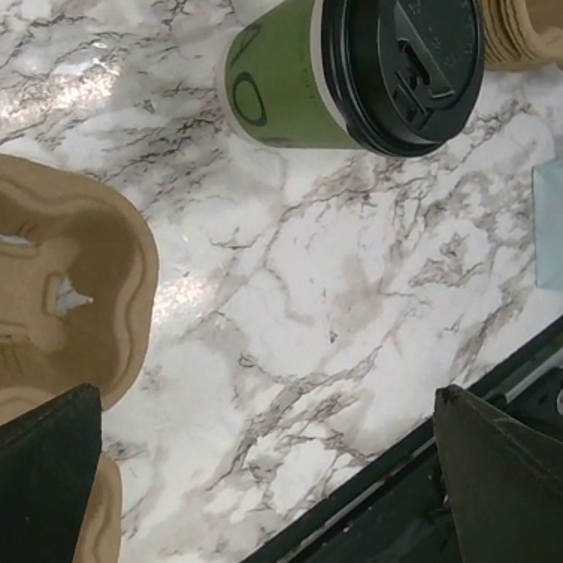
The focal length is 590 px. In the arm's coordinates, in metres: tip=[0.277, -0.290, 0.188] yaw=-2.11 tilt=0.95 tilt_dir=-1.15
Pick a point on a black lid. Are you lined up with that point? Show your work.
Black lid: pixel (402, 38)
Going straight down, the gripper lands at: (64, 326)
Offset right in the image ≈ 0.098 m
Offset up in the image ≈ 0.117 m
Image right, in the arm's axes = (cos(yaw), sin(yaw)) = (cos(-2.11), sin(-2.11)) = (-0.513, -0.858)
Image up, in the arm's axes = (-sin(yaw), cos(yaw)) = (0.858, -0.513)
Move = offset right * image right + offset up * image up = 0.098 * (-0.513, -0.858) + 0.117 * (0.858, -0.513) = (0.050, -0.144) m
Target = tip + move = (0.277, -0.290) + (0.050, -0.144) = (0.327, -0.434) m
Distance to move = sqrt(0.050^2 + (-0.144)^2) = 0.152 m
Lined up (within 0.02 m)? 0.152 >= 0.02, so no
